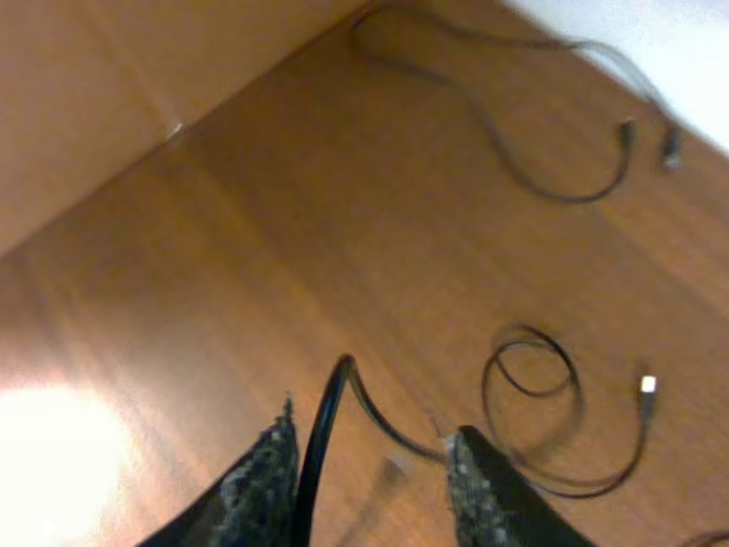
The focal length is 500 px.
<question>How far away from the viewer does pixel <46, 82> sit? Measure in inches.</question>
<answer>17.9</answer>
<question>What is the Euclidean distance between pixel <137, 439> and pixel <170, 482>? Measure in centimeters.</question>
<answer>5.2</answer>
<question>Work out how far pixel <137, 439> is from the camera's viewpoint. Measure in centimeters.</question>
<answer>45.8</answer>
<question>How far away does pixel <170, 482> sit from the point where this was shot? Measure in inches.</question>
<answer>17.3</answer>
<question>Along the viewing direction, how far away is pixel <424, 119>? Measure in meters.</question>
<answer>0.558</answer>
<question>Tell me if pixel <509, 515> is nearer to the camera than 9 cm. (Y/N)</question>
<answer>Y</answer>
